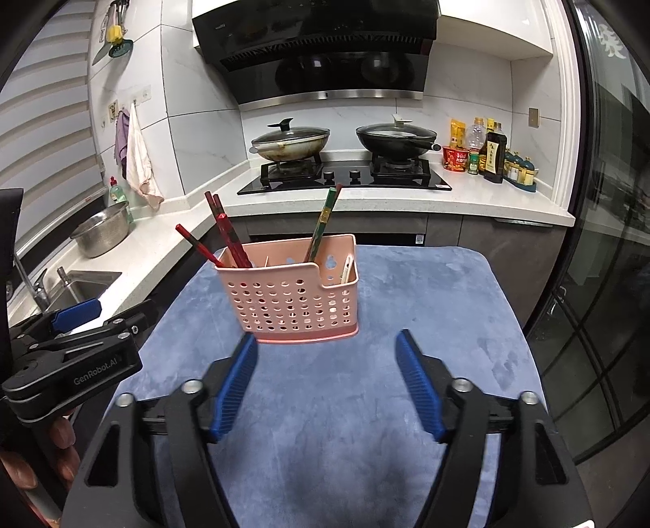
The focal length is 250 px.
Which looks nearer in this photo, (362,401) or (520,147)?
(362,401)

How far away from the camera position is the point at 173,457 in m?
0.046

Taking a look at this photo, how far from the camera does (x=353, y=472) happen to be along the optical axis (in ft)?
0.712

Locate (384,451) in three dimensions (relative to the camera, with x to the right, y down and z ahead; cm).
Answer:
(6.7, 20.8, 23.5)

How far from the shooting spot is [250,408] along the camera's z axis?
293mm

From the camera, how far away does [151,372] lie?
1.095 ft

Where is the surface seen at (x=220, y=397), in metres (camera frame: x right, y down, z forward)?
(-0.037, 0.043, 0.074)

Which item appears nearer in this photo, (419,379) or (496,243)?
(419,379)

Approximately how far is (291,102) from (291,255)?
1063 millimetres

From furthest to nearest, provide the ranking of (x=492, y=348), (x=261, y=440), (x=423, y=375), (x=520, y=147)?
1. (x=520, y=147)
2. (x=492, y=348)
3. (x=261, y=440)
4. (x=423, y=375)

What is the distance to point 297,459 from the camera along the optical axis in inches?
9.25

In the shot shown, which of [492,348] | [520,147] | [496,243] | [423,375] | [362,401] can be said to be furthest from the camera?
[520,147]

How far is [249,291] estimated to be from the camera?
0.322 metres

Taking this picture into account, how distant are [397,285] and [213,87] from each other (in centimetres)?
109.4

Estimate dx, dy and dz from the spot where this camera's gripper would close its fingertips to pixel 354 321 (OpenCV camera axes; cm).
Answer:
(3.9, 3.6, 24.2)

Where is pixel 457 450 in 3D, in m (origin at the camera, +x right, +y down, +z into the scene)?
(0.034, 0.046, 0.046)

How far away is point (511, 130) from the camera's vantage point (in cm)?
90.9

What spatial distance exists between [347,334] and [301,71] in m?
1.073

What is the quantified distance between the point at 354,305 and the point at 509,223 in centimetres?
69.2

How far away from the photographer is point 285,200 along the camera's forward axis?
746mm

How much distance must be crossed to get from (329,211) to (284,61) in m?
0.954

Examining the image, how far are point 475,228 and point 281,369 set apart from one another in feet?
2.372

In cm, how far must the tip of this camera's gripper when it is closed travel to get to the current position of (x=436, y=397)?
7.0

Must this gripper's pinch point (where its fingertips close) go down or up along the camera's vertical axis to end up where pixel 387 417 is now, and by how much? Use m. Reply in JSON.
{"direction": "down", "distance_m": 0.143}

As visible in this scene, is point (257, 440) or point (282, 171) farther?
point (282, 171)

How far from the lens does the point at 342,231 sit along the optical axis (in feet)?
2.590

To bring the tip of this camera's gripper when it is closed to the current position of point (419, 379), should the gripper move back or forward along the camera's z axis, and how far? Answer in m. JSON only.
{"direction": "back", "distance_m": 0.048}
